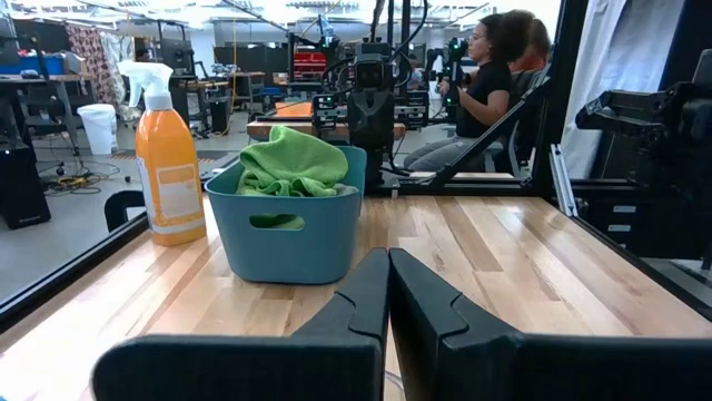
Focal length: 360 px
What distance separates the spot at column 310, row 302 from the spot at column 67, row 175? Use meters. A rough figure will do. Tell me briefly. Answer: Best guess: 4.6 m.
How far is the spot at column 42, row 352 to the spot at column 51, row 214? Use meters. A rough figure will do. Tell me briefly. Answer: Approximately 3.4 m.
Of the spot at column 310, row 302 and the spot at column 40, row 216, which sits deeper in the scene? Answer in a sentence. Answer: The spot at column 40, row 216 is further.
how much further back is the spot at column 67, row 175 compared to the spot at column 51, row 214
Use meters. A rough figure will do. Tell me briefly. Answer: Roughly 0.9 m.
